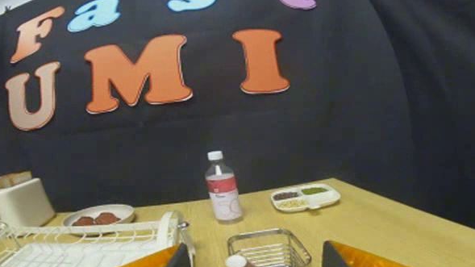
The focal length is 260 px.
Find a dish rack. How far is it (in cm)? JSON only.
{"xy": [82, 258], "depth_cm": 37.6}
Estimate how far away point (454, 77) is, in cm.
63.3
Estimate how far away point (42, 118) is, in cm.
71.7
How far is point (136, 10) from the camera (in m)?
0.732
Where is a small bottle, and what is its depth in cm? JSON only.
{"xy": [222, 185], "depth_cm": 52.3}
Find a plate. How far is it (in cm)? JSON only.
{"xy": [305, 202], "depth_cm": 57.1}
